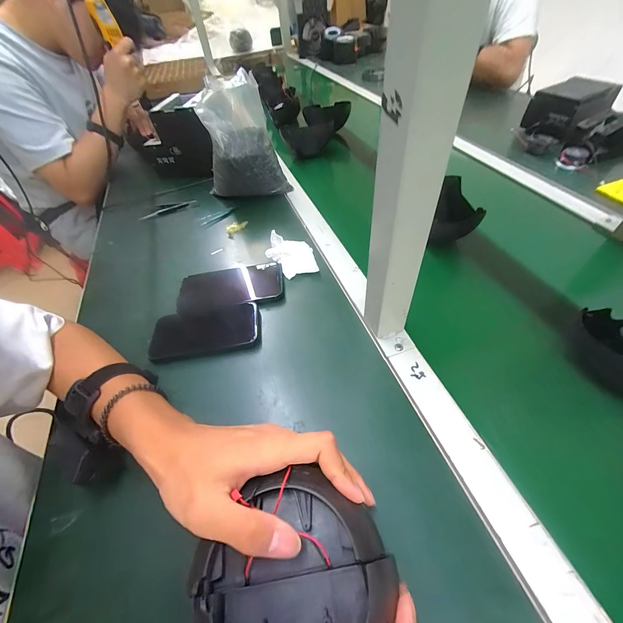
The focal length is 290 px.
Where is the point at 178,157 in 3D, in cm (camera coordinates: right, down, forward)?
(-32.0, -37.0, 70.3)

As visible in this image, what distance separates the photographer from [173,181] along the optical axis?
0.729 metres

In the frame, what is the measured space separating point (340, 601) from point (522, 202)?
0.615 m

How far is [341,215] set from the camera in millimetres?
891

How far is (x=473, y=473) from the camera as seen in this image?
10.96 inches

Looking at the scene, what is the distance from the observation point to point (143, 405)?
261 millimetres

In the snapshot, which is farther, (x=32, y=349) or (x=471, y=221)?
(x=471, y=221)

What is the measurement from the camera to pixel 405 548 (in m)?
0.262

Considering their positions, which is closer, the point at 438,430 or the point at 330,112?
the point at 438,430

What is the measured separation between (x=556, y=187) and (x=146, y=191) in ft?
2.897

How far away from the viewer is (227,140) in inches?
21.48

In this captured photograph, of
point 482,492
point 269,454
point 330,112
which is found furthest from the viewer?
point 330,112

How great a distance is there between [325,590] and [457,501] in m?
0.151

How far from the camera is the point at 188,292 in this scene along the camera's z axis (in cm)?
45.4

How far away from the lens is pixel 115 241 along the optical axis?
23.28 inches

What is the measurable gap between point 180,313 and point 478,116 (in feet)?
3.824

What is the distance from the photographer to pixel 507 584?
0.228 metres

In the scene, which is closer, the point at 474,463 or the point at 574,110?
the point at 474,463

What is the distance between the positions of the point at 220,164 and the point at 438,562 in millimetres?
664

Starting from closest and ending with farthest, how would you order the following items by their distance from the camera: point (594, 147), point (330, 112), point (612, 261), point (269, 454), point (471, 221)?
point (269, 454) < point (471, 221) < point (612, 261) < point (594, 147) < point (330, 112)

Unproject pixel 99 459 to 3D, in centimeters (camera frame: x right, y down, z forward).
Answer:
(-20.6, 14.4, 28.4)

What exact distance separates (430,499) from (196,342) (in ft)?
1.050

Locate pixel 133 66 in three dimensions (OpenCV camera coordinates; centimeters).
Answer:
(-41.9, -57.8, 68.9)
